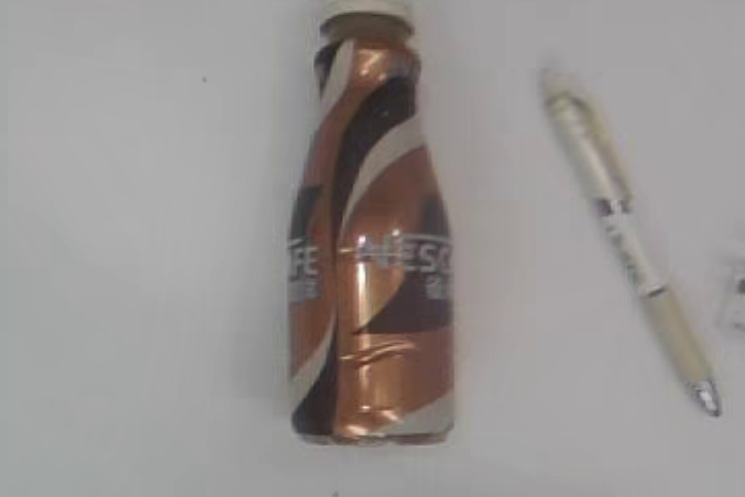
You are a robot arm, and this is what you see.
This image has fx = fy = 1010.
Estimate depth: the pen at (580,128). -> approx. 38.5 cm
